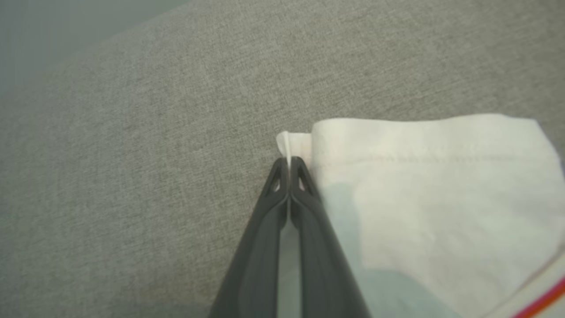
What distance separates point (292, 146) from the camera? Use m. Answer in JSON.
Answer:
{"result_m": 0.101}
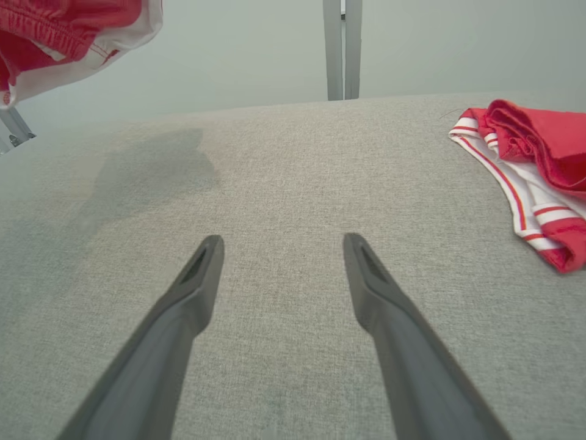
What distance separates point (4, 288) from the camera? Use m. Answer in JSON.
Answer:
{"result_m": 0.250}
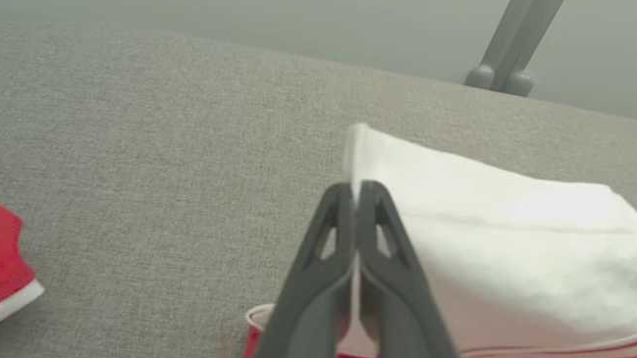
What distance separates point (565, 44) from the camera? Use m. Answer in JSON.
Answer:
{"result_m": 0.685}
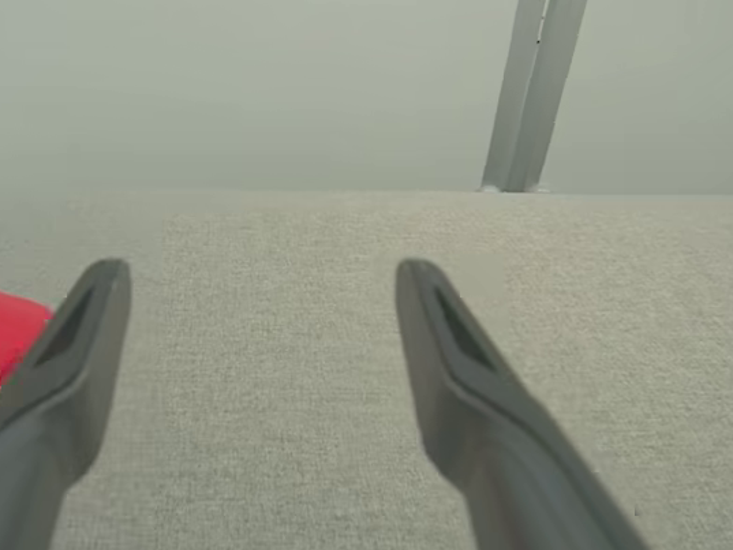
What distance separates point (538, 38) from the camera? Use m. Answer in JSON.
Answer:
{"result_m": 0.774}
